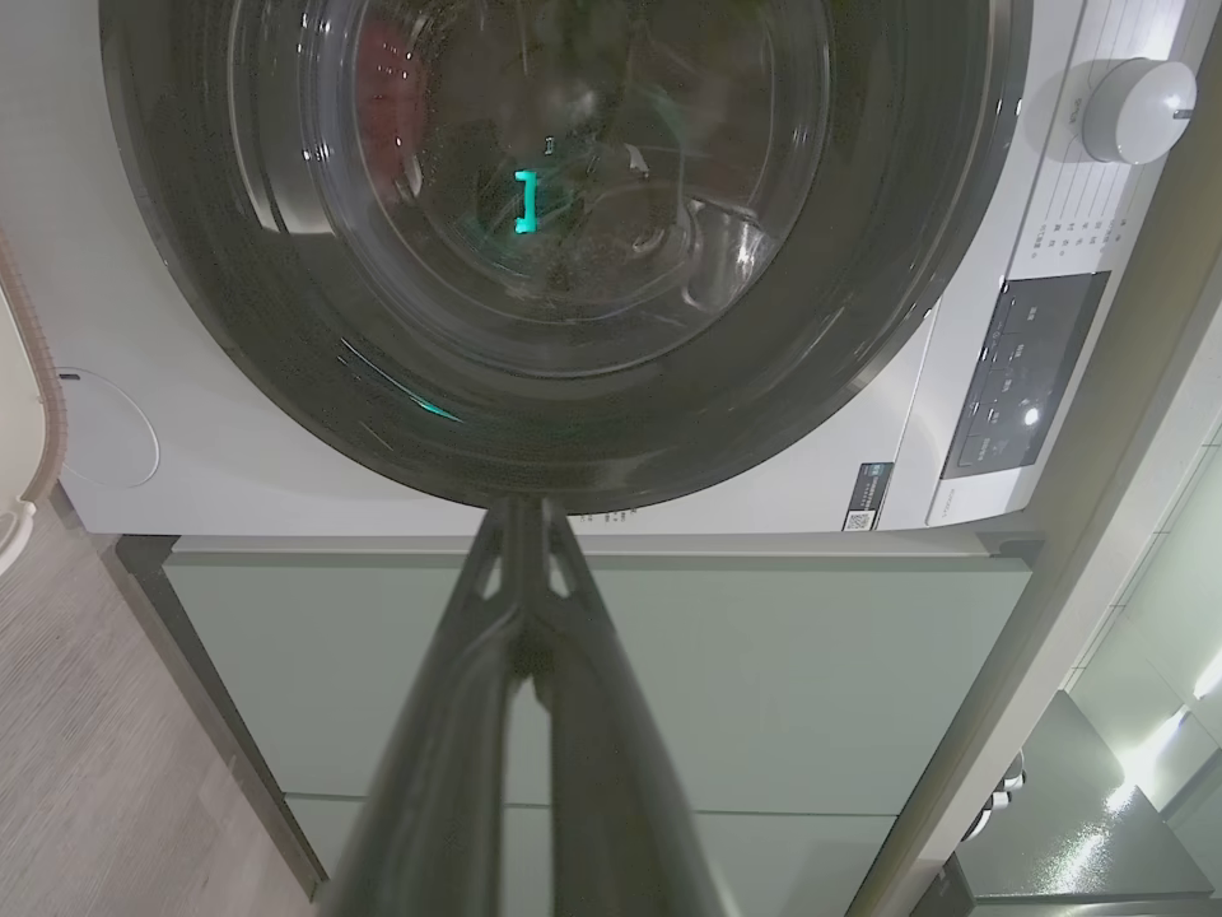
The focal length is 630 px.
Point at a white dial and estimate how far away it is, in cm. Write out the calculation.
Position in the image: (1141, 103)
Endpoints: (1135, 164), (1143, 58)
Apparent size = √((1143 − 1135)² + (164 − 58)²) = 106 px
Real size ≈ 5.4 cm
Depth = focal length × real size ÷ apparent size = 630 × 5.4 ÷ 106 = 32.1 cm
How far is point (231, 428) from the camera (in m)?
0.482
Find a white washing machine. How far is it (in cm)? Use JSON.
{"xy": [196, 462], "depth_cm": 50.4}
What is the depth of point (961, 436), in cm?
44.9
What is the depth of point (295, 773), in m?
0.772
